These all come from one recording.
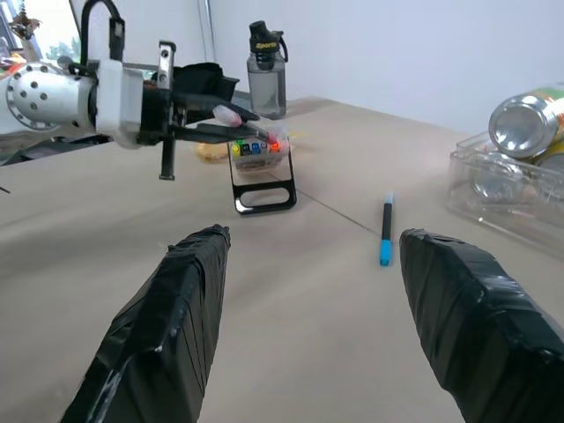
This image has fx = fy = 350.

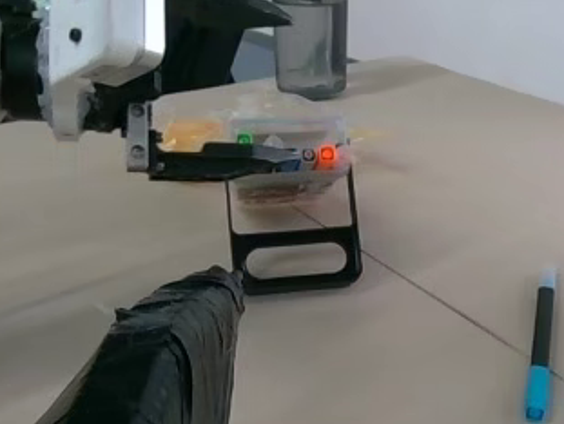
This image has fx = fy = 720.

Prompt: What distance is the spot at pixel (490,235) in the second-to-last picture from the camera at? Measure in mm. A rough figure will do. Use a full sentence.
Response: The spot at pixel (490,235) in the second-to-last picture is at a depth of 361 mm.

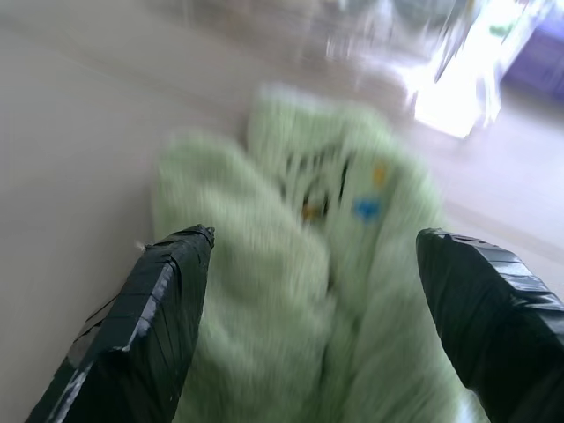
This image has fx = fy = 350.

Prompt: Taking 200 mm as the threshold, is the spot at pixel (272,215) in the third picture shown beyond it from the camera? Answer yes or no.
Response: no

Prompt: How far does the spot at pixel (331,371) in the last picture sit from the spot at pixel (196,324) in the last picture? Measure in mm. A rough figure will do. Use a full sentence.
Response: The actual distance between the spot at pixel (196,324) in the last picture and the spot at pixel (331,371) in the last picture is close to 42 mm.

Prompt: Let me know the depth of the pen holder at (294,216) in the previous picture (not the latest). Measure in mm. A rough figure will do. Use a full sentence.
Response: The pen holder at (294,216) in the previous picture (not the latest) sits 439 mm from the camera.

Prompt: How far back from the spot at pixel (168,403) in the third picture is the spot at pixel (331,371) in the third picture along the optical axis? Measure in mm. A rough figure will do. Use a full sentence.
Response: Seen from the camera, the spot at pixel (331,371) in the third picture lies further off than the spot at pixel (168,403) in the third picture by about 31 mm.

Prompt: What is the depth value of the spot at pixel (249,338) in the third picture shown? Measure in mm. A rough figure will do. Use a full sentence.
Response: The spot at pixel (249,338) in the third picture shown has a depth from the camera of 94 mm.

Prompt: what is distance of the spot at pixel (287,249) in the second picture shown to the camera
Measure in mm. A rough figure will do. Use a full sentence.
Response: In camera coordinates, the spot at pixel (287,249) in the second picture shown has a depth of 439 mm.

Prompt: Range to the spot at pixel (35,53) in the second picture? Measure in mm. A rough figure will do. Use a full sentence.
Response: The camera is separated from the spot at pixel (35,53) in the second picture by 322 mm.

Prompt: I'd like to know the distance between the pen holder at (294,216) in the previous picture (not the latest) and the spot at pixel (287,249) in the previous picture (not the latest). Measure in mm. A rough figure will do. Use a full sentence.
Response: As the crow flies, the pen holder at (294,216) in the previous picture (not the latest) to the spot at pixel (287,249) in the previous picture (not the latest) is 21 mm.

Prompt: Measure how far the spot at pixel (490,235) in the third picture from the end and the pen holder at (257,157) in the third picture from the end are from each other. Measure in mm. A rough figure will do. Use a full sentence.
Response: Between the spot at pixel (490,235) in the third picture from the end and the pen holder at (257,157) in the third picture from the end, the distance is 265 mm.

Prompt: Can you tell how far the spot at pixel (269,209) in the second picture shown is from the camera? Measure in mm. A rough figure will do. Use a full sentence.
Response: The spot at pixel (269,209) in the second picture shown lies at roughly 441 mm from the camera.

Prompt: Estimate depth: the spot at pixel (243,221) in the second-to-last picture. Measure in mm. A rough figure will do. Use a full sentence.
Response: In camera coordinates, the spot at pixel (243,221) in the second-to-last picture has a depth of 425 mm.

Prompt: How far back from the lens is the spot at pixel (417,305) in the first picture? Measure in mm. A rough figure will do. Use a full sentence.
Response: The spot at pixel (417,305) in the first picture has a depth from the camera of 88 mm.

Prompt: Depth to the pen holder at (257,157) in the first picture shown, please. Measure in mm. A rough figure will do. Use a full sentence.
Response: The depth of the pen holder at (257,157) in the first picture shown is 402 mm.

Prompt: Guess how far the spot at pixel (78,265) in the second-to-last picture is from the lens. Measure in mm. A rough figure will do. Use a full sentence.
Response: The spot at pixel (78,265) in the second-to-last picture lies at roughly 453 mm from the camera.

